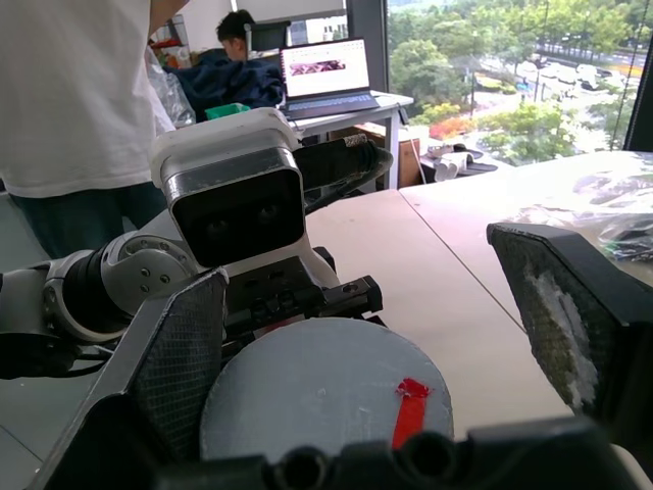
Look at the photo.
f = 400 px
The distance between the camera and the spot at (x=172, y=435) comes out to 6.9 cm.
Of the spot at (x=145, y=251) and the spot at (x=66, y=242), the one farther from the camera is the spot at (x=66, y=242).
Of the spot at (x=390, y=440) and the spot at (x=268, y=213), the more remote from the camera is the spot at (x=268, y=213).
